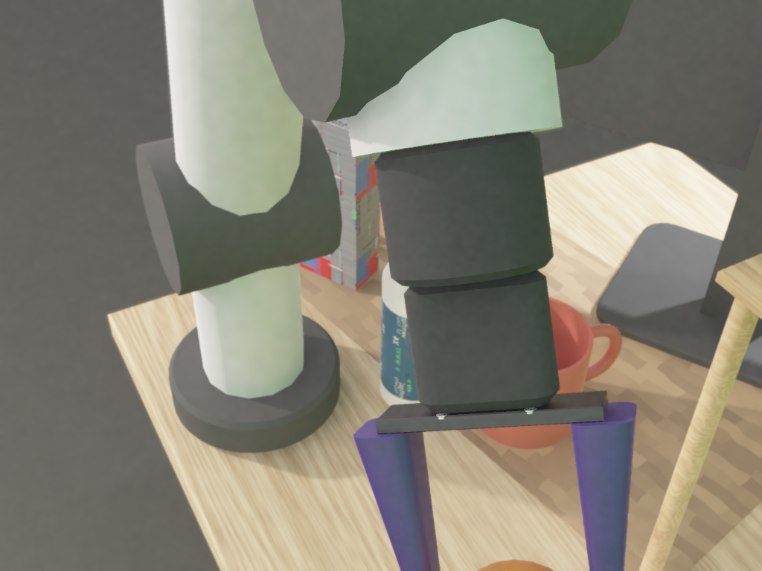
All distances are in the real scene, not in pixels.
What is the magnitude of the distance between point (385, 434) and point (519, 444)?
385 mm

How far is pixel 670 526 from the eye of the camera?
601 millimetres

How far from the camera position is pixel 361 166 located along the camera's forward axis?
31.23 inches

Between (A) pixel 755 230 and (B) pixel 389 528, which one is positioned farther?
(A) pixel 755 230

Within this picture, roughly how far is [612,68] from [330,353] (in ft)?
1.072

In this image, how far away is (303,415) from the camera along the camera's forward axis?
0.727 meters

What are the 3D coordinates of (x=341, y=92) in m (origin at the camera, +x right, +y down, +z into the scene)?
(-0.013, -0.064, 0.318)

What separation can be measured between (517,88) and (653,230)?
647 mm

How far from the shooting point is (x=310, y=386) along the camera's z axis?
2.440 feet

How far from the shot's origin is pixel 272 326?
0.694 meters

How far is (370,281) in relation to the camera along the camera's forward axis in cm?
88.8

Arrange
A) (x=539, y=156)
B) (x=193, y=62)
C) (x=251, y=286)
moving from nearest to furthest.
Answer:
(x=539, y=156) → (x=193, y=62) → (x=251, y=286)

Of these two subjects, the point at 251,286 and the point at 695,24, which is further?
the point at 695,24

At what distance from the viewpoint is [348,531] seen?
2.255ft

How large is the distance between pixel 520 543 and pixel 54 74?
2269 mm

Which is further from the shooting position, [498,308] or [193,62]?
[193,62]

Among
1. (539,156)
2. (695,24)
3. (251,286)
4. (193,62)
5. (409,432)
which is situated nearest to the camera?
(539,156)

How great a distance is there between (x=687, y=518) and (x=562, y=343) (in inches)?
6.36

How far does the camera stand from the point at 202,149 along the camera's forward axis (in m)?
0.567

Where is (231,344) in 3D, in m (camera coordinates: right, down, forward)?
(-0.108, 0.043, 0.698)

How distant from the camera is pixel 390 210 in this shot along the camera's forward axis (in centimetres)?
35.1

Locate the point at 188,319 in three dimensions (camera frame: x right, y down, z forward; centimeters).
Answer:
(-17.0, 3.0, 84.9)

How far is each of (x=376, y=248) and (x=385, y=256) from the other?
0.037 metres
